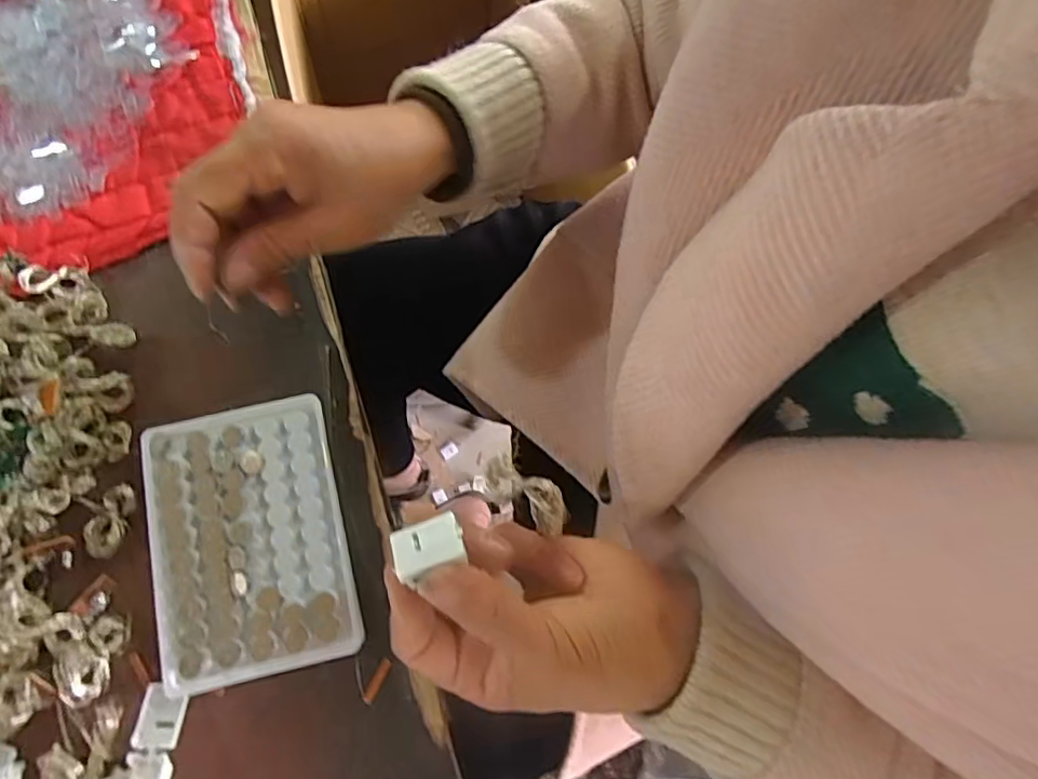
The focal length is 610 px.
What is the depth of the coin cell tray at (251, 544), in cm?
31.4
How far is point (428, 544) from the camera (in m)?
0.229
